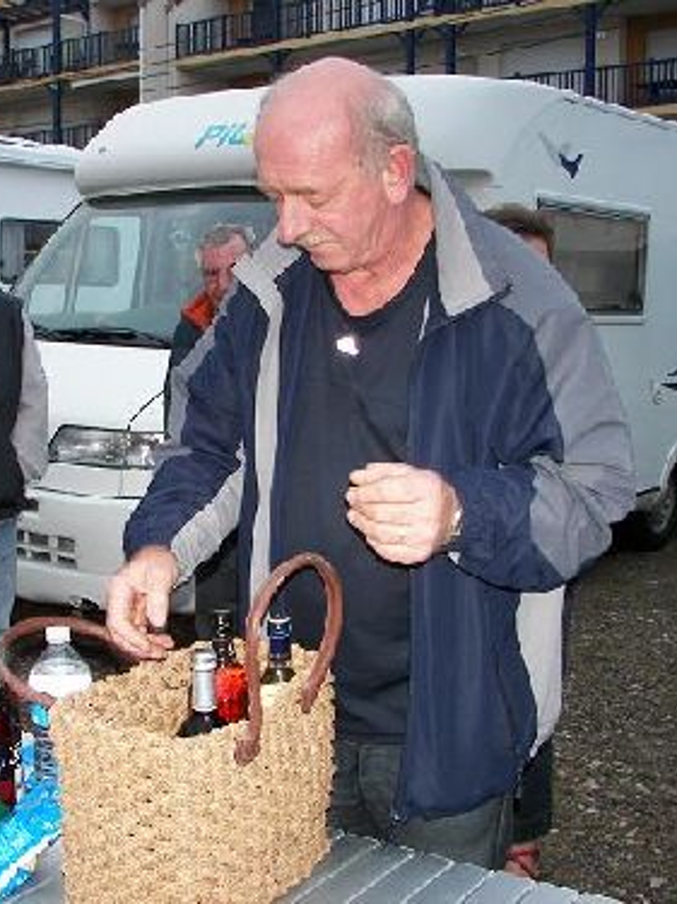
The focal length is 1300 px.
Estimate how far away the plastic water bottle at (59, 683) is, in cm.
226.0
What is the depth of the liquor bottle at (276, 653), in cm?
212.3
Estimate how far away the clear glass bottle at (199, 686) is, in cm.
197.6
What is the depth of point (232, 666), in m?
2.166
